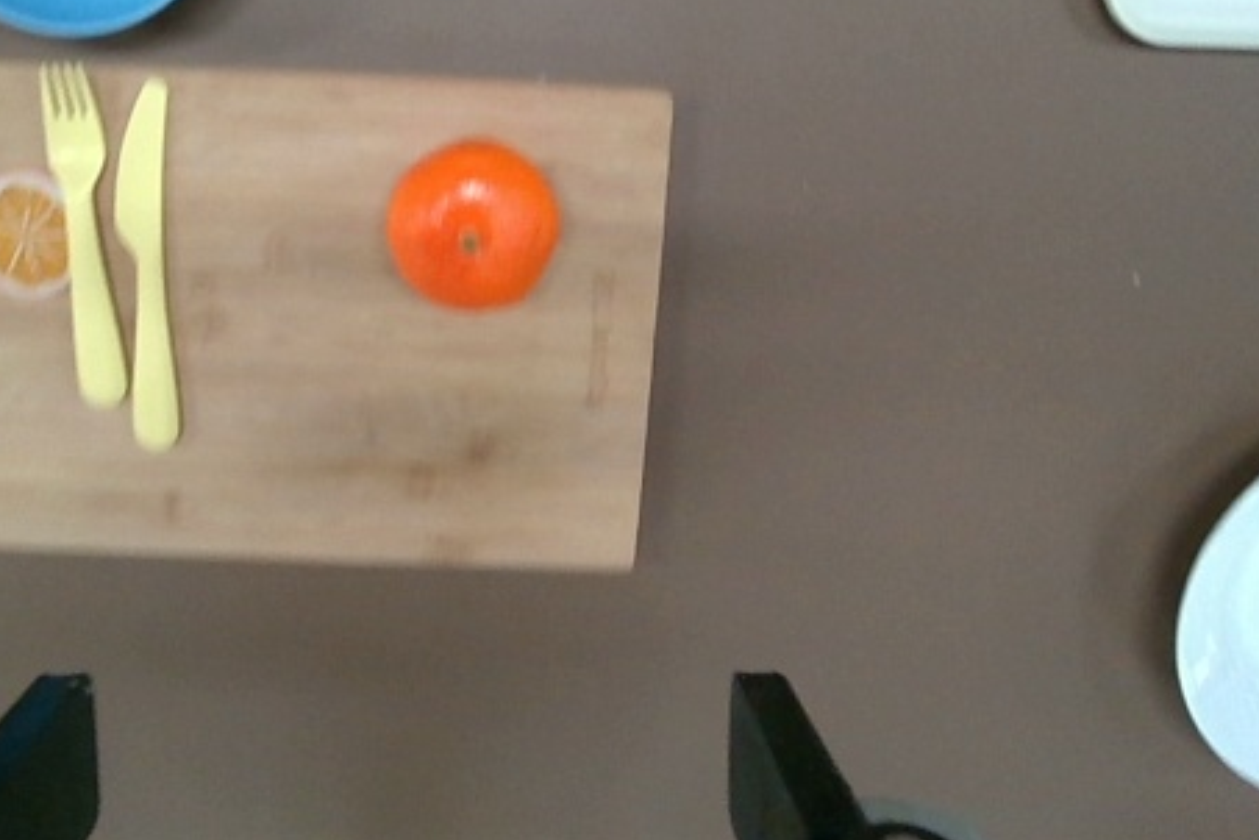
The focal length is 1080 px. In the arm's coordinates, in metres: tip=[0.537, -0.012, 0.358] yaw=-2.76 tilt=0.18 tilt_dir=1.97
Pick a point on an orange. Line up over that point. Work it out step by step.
Orange: at (471, 210)
Where the gripper would land: (455, 251)
Gap right in the image: about 0.007 m
Gap up in the image: about 0.017 m
Image right, in the arm's axes = (cos(yaw), sin(yaw)) = (cos(-2.76), sin(-2.76)) = (-0.928, -0.372)
Image up, in the arm's axes = (-sin(yaw), cos(yaw)) = (0.372, -0.928)
Move = gap right * image right + gap up * image up = 0.007 * (-0.928, -0.372) + 0.017 * (0.372, -0.928) = (0.000, -0.018) m
Goal = tip + move = (0.537, -0.012) + (0.000, -0.018) = (0.537, -0.030) m
Length of the move = sqrt(0.000^2 + (-0.018)^2) = 0.018 m
Already lined up (within 0.02 m)? 0.018 < 0.02, so yes
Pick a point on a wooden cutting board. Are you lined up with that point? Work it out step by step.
Wooden cutting board: at (373, 424)
Where the gripper would land: (455, 251)
Gap right in the image: about -0.044 m
Gap up in the image: about -0.098 m
Image right, in the arm's axes = (cos(yaw), sin(yaw)) = (cos(-2.76), sin(-2.76)) = (-0.928, -0.372)
Image up, in the arm's axes = (-sin(yaw), cos(yaw)) = (0.372, -0.928)
Move = gap right * image right + gap up * image up = -0.044 * (-0.928, -0.372) + (-0.098) * (0.372, -0.928) = (0.004, 0.107) m
Goal = tip + move = (0.537, -0.012) + (0.004, 0.107) = (0.541, 0.095) m
Length of the move = sqrt(0.004^2 + 0.107^2) = 0.107 m
Lined up (within 0.02 m)? 0.107 >= 0.02, so no
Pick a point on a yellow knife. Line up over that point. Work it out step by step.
Yellow knife: at (157, 418)
Where the gripper would land: (455, 251)
Gap right in the image: about -0.146 m
Gap up in the image: about -0.091 m
Image right, in the arm's axes = (cos(yaw), sin(yaw)) = (cos(-2.76), sin(-2.76)) = (-0.928, -0.372)
Image up, in the arm's axes = (-sin(yaw), cos(yaw)) = (0.372, -0.928)
Move = gap right * image right + gap up * image up = -0.146 * (-0.928, -0.372) + (-0.091) * (0.372, -0.928) = (0.102, 0.139) m
Goal = tip + move = (0.537, -0.012) + (0.102, 0.139) = (0.639, 0.127) m
Length of the move = sqrt(0.102^2 + 0.139^2) = 0.172 m
Already lined up (within 0.02 m)? 0.172 >= 0.02, so no
